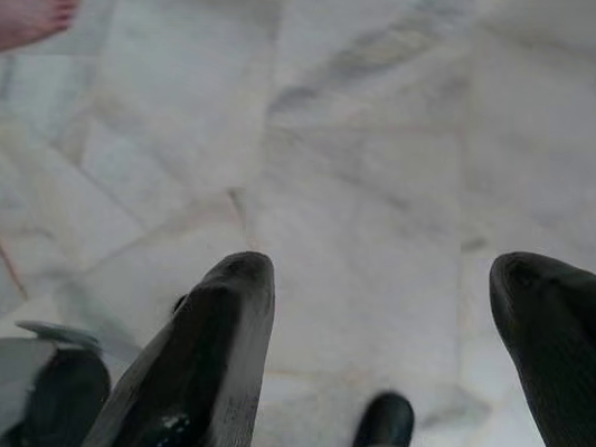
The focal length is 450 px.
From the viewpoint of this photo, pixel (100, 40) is 884 millimetres away.
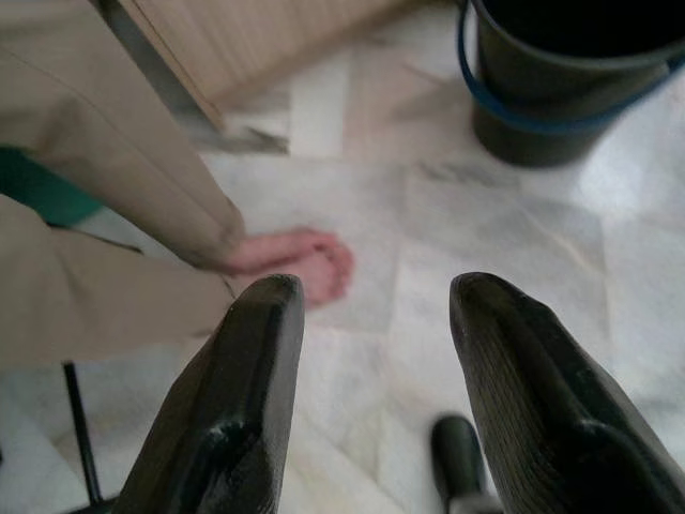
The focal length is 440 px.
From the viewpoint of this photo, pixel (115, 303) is 387 millimetres away.
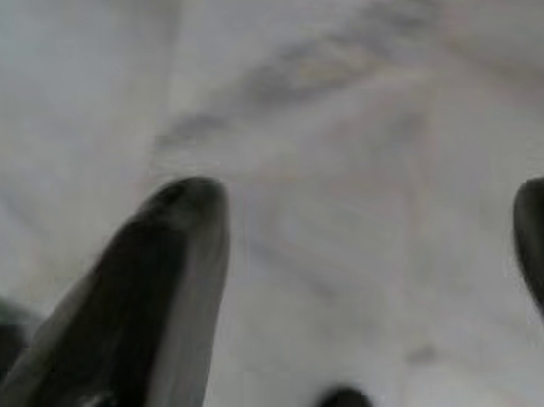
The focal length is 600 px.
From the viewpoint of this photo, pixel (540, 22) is 754 millimetres away.
